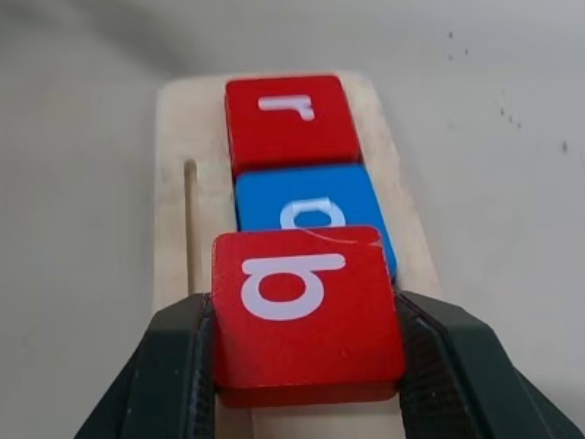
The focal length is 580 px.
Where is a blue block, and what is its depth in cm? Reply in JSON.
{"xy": [315, 197], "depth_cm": 12.3}
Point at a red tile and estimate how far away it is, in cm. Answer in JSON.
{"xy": [308, 336], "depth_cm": 9.0}
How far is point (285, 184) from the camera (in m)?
0.126
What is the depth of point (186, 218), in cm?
12.9
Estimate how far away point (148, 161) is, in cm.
14.6
